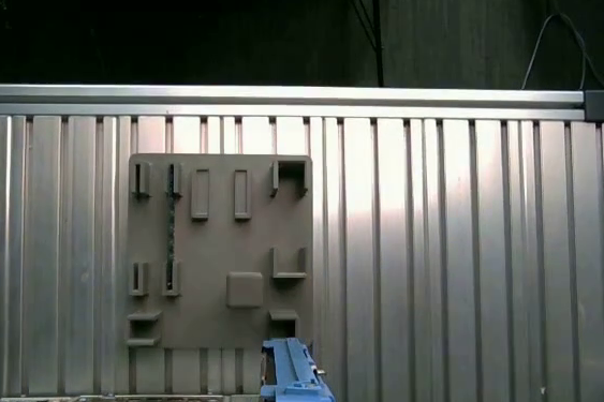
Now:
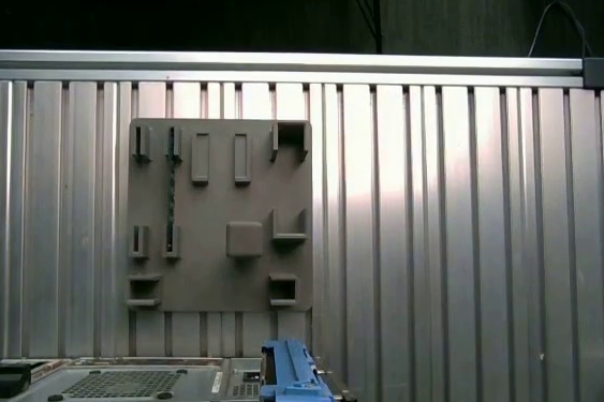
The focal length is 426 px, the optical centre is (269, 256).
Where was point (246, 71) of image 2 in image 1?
[246, 104]
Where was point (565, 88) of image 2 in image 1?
[567, 121]
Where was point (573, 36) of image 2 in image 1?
[573, 48]
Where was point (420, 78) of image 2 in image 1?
[420, 111]
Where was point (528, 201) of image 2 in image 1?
[529, 234]
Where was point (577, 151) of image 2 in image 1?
[578, 184]
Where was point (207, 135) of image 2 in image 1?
[207, 171]
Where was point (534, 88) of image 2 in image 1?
[536, 121]
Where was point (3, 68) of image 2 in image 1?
[2, 102]
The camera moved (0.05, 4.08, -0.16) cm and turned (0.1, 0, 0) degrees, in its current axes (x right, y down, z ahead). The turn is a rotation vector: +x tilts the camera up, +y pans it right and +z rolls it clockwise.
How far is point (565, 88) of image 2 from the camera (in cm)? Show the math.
In image 1: (567, 121)
Lens distortion: small
Without the rotation = (567, 121) rotated by (-0.1, 0, 0) degrees = (567, 122)
Parallax in y = 122 - 88 = 34 px
Pixels from centre = 122 - 256 = -134 px
Depth = (focal length * move down - pixels from centre * move ahead) / parallax = (426 * 4.08 - (-134) * (-0.16)) / 34 = (1738.08 - 21.44) / 34 = 1716.64 / 34 = 50.5 cm
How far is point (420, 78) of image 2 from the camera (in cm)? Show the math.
In image 1: (420, 111)
Lens distortion: small
Without the rotation = (420, 111) rotated by (-0.1, 0, 0) degrees = (420, 112)
Parallax in y = 112 - 78 = 34 px
Pixels from centre = 112 - 256 = -144 px
Depth = (focal length * move down - pixels from centre * move ahead) / parallax = (426 * 4.08 - (-144) * (-0.16)) / 34 = (1738.08 - 23.04) / 34 = 1715.04 / 34 = 50.4 cm
